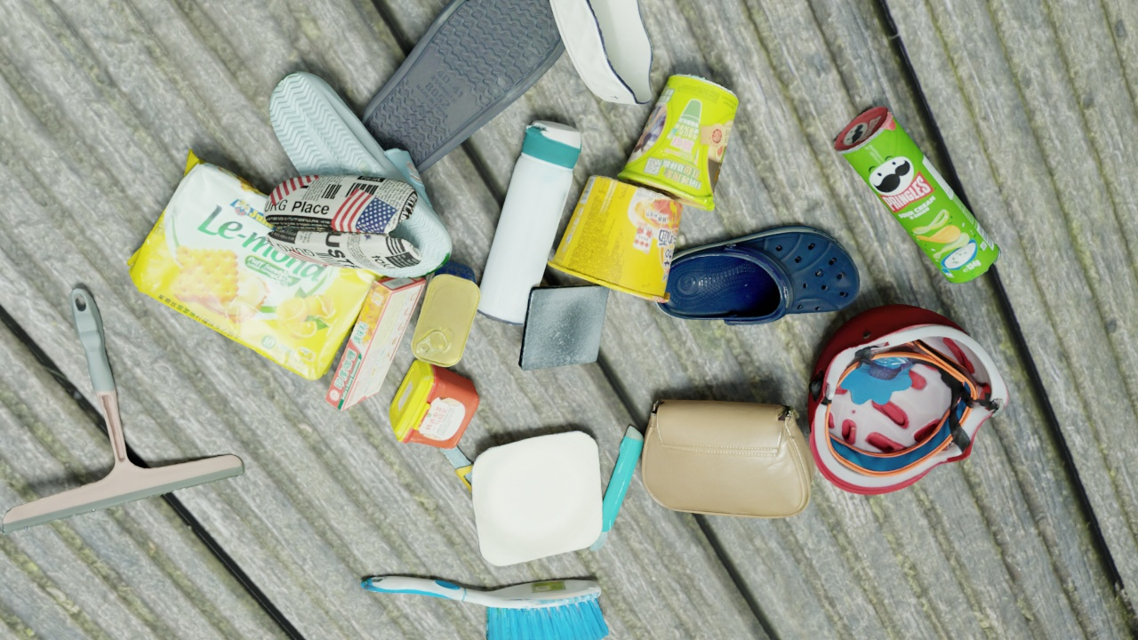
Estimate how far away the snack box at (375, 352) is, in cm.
90.4
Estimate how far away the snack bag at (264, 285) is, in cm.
87.8
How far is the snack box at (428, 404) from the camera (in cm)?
94.9
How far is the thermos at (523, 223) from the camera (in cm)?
90.6
